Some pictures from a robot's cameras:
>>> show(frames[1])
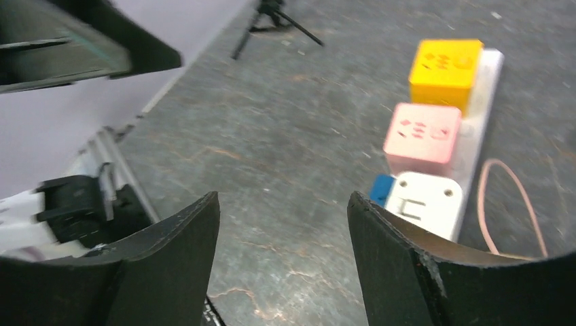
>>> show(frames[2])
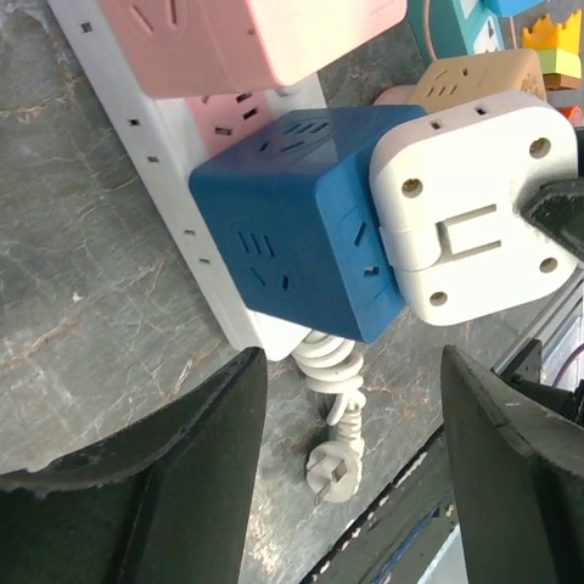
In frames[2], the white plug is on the right.
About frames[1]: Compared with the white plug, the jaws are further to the left in the image.
